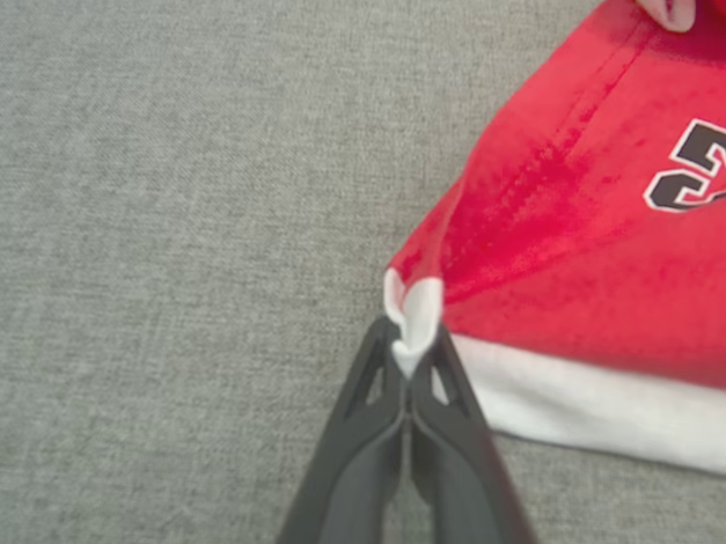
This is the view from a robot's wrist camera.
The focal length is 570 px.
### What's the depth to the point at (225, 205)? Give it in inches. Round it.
Around 5 in.

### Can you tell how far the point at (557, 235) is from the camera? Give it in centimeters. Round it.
Around 12 cm.

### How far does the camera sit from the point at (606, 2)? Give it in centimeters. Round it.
Around 16 cm.

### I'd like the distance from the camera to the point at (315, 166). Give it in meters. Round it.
Around 0.13 m.

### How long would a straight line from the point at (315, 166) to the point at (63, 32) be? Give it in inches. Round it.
Around 4 in.

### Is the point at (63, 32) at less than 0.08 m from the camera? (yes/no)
No.

